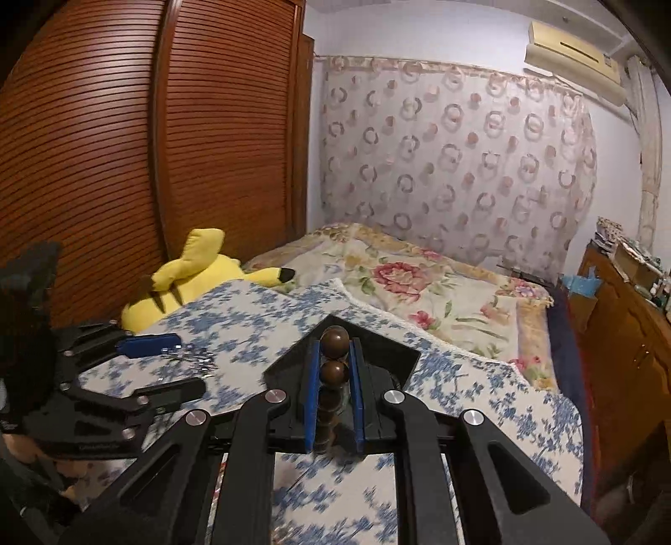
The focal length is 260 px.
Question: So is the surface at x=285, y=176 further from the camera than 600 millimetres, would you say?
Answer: yes

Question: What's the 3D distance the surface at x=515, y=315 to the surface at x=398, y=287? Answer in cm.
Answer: That's roughly 53.7 centimetres.

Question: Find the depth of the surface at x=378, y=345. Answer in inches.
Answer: It's 12.1 inches away.

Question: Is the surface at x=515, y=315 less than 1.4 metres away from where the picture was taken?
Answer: yes

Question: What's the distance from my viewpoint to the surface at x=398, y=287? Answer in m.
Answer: 1.049 metres, roughly.

